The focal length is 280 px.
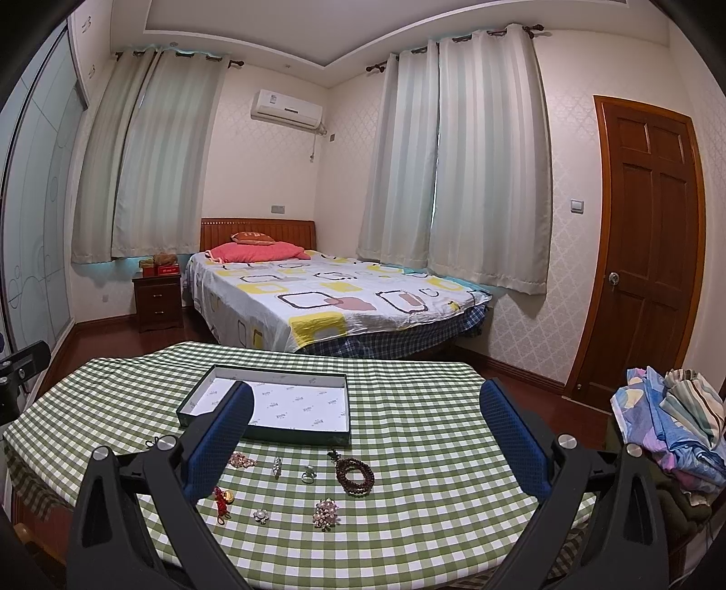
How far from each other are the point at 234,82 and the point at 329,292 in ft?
8.94

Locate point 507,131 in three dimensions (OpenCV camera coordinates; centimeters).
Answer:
(96.2, -117.3, 144.5)

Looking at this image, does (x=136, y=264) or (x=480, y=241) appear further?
(x=136, y=264)

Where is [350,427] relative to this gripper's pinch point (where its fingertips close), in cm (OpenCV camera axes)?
(-2.9, 17.6, 32.2)

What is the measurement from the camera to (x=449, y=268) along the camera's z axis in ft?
6.34

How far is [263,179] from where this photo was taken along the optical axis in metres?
2.65

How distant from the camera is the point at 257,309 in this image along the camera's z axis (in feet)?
3.30

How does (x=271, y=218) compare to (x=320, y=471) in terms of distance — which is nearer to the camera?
(x=320, y=471)

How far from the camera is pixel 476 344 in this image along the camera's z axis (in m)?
1.90

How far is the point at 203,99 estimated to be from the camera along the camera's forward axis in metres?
1.79

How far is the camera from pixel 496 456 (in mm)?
411

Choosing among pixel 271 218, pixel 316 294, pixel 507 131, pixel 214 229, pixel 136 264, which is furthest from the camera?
pixel 271 218

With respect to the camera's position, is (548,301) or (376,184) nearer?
(548,301)

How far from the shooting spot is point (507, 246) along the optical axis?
1.62 m

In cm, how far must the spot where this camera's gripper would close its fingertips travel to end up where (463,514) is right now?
33.6

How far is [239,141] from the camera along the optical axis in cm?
232.3

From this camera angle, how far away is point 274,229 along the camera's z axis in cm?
284.3

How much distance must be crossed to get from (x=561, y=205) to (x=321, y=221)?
251.0cm

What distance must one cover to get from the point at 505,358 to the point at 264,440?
5.760ft

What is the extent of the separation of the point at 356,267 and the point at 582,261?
5.487ft

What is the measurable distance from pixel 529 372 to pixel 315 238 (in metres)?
2.65

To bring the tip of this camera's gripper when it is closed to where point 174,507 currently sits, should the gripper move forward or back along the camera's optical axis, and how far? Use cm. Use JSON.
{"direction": "back", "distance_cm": 8.8}

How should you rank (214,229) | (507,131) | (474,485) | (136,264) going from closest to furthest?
(474,485), (507,131), (136,264), (214,229)

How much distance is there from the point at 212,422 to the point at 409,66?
2920mm

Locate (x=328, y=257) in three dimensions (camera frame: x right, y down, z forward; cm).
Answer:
(-38.7, -49.0, 284.2)

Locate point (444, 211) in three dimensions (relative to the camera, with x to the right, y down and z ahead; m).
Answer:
(0.574, -0.678, 1.904)

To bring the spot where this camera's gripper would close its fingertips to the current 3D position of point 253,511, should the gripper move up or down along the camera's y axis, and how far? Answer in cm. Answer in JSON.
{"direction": "down", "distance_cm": 24.2}
